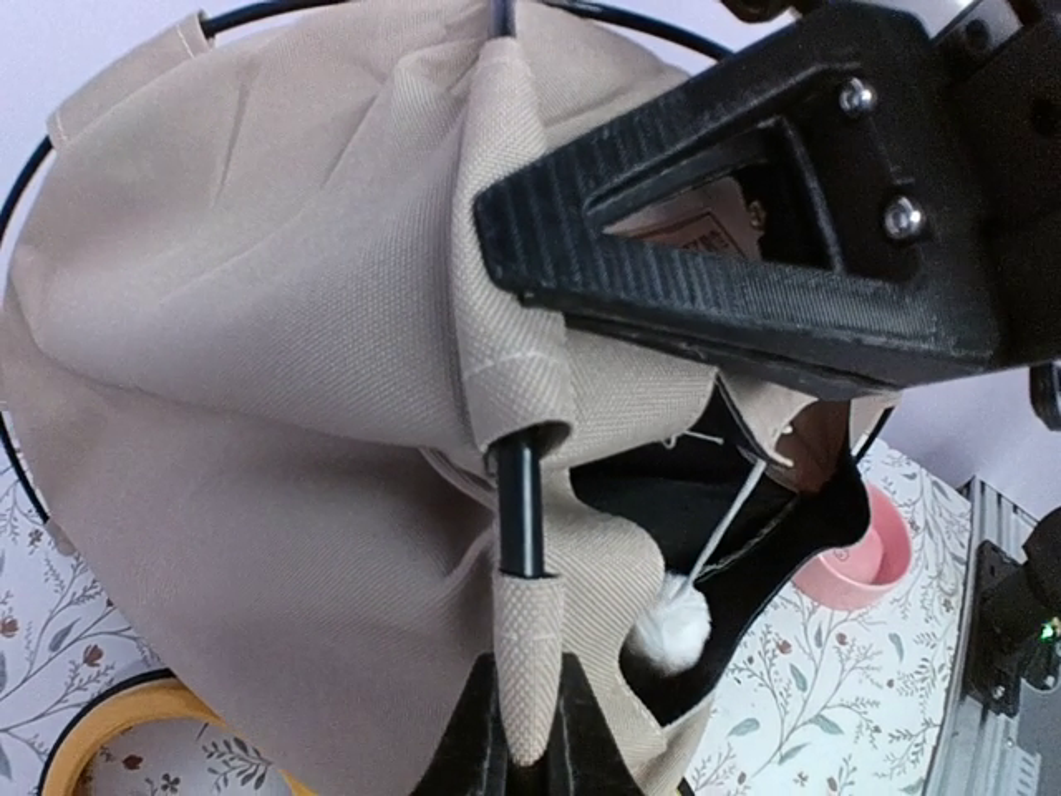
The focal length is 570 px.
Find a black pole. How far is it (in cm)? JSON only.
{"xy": [518, 498], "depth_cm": 7.2}
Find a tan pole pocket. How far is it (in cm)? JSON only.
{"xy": [528, 670], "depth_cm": 6.7}
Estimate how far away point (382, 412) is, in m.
0.089
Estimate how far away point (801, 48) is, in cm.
6.8
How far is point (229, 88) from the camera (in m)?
0.123
